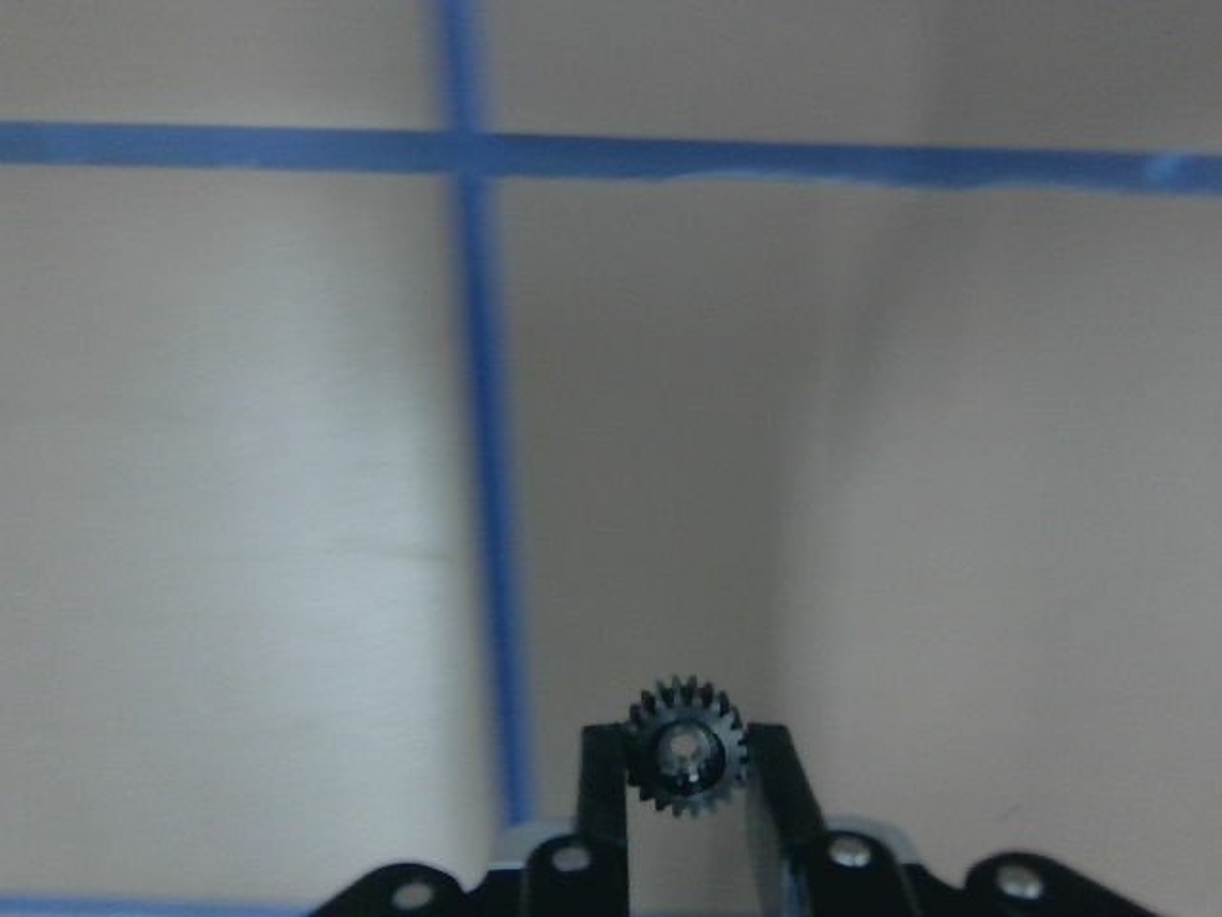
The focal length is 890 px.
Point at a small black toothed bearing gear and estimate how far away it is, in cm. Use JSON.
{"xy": [684, 734], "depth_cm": 15.5}
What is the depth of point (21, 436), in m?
0.252
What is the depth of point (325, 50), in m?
0.219
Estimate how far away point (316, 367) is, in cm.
24.5
